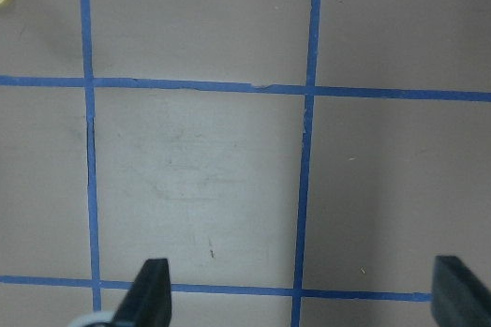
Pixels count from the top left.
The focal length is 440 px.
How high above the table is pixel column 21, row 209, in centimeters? ~0.0 centimetres
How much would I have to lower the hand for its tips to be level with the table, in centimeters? ~32.7 centimetres
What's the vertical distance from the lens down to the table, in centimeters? ~47.6 centimetres
